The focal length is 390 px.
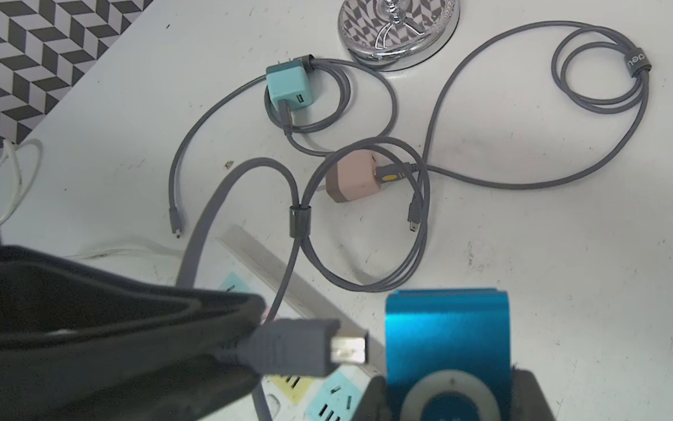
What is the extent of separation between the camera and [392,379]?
91 millimetres

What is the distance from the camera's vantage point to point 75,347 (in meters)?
0.087

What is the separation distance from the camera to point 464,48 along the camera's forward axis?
397mm

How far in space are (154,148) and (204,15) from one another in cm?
20.8

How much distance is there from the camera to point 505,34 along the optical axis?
1.249 ft

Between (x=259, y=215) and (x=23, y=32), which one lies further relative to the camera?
(x=23, y=32)

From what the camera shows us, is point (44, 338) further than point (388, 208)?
No

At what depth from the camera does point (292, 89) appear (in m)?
0.424

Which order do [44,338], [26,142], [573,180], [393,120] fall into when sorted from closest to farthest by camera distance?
[44,338] < [573,180] < [393,120] < [26,142]

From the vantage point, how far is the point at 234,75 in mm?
506

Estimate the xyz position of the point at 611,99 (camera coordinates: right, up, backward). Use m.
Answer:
(0.254, 0.095, -0.308)

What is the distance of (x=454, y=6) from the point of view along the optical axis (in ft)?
1.365

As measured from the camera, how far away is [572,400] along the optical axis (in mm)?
251

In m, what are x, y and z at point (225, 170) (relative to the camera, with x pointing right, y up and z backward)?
(-0.113, 0.042, -0.448)

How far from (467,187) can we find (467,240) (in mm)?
48

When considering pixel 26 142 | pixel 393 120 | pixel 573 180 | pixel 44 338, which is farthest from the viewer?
pixel 26 142

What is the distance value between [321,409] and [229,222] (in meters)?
0.197

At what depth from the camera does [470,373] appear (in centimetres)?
8.6

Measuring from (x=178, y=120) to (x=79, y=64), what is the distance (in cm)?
27.1

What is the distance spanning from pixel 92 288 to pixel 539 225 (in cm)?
29.5

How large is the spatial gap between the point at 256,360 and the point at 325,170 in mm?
270

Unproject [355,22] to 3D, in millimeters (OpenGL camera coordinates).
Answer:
(25, 208, -446)
